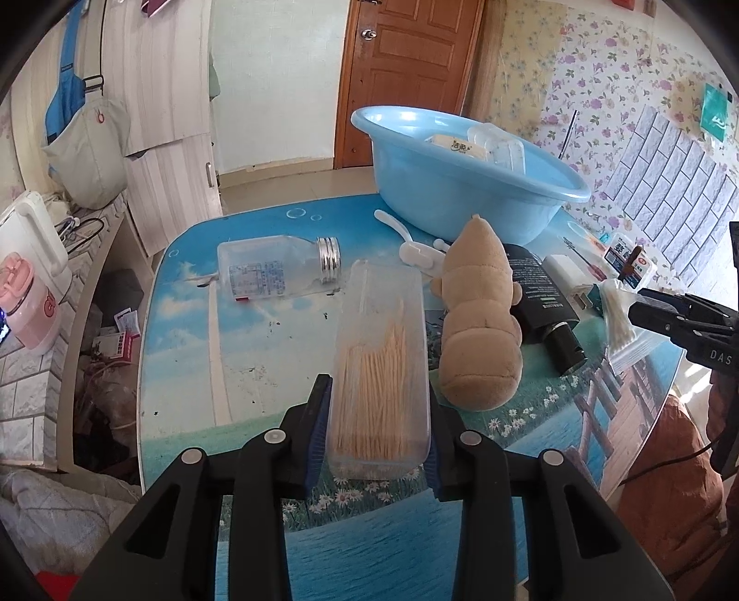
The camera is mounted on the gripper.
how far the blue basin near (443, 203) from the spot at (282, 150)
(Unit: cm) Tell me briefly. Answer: My estimate is 151.8 centimeters.
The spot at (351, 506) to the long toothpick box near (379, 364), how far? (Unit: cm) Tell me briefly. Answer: roughly 7.4 centimeters
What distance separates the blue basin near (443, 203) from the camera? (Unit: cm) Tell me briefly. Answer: Somewhere near 20.6 centimeters.
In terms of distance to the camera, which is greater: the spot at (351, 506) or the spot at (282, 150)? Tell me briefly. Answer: The spot at (282, 150) is farther.
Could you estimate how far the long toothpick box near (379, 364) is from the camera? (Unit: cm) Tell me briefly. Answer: About 9.2 centimeters from the camera.
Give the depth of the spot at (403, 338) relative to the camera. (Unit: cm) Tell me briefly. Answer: Its depth is about 9.9 centimeters.
